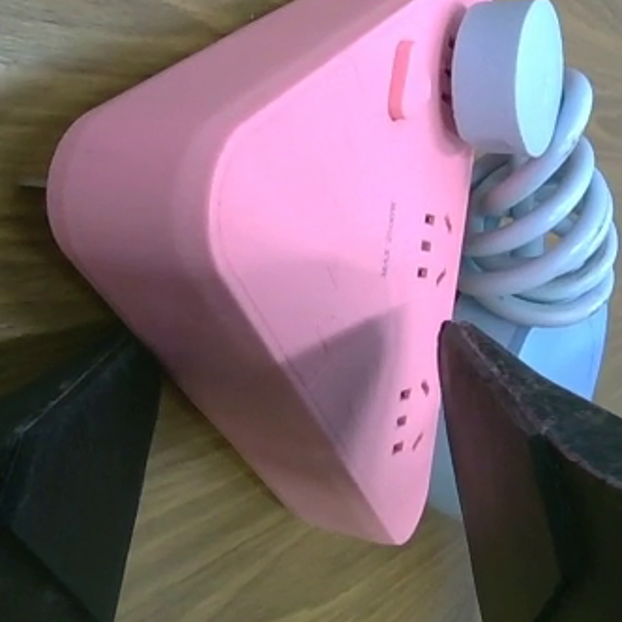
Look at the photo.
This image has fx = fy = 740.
If I'm looking into the lens and want the pale blue round plug at (510,75) moved next to the pink triangular power strip at (289,248), do I move it to my left or right?
Options: left | right
Answer: right
Moving sideways at a steady speed, the pale blue round plug at (510,75) would exit the picture slowest by heading which way, left or right?
Options: right | left
Answer: left
If the image were displayed upside down on a monitor, which of the pink triangular power strip at (289,248) or the pale blue round plug at (510,75) would a viewer see further down the screen?
Options: the pale blue round plug | the pink triangular power strip
Answer: the pale blue round plug
